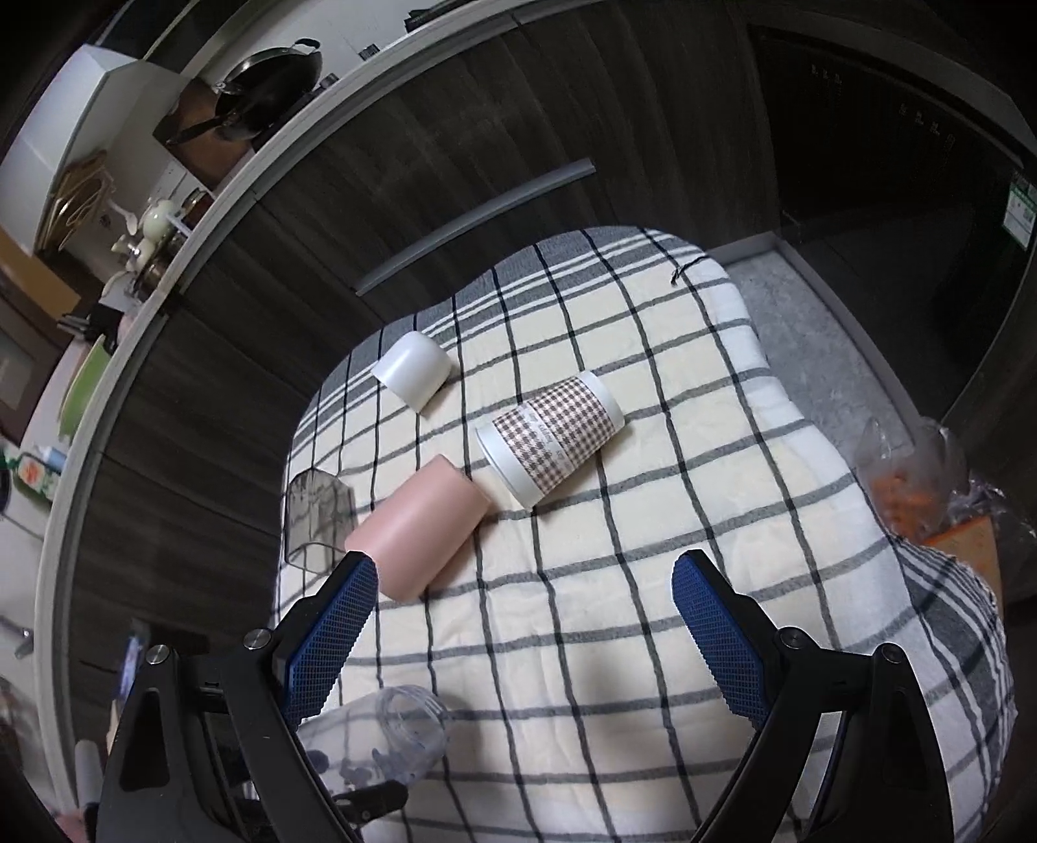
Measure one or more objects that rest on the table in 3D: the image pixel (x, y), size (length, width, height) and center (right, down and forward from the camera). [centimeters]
checkered paper cup: [533, 447], [9.2, 4.7, 6.5], [2.9, 1.3, 27.3] cm

